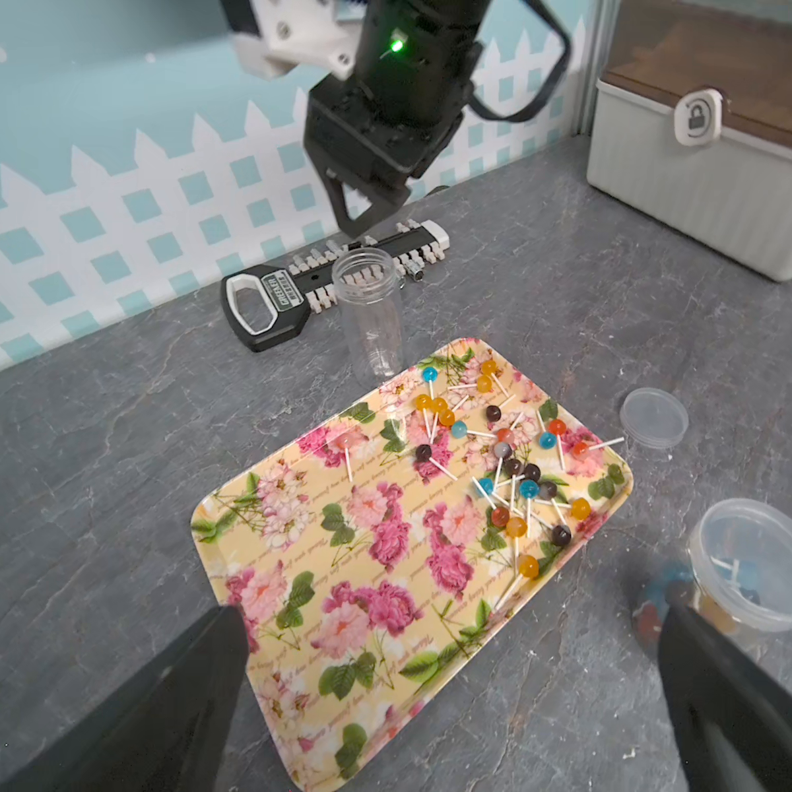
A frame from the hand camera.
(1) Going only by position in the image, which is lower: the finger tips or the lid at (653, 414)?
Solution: The finger tips.
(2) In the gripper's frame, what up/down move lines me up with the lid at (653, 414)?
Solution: 11.4 cm down.
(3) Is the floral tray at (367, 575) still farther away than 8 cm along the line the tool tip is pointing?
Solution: Yes.
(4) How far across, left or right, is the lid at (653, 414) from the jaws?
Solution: 18.6 cm right.
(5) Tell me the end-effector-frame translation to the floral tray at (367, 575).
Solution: 5.7 cm left, 17.3 cm down, 16.5 cm forward.
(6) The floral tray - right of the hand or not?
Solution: No.
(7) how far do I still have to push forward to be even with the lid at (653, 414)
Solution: About 28.0 cm.
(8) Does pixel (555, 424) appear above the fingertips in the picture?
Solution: Yes.
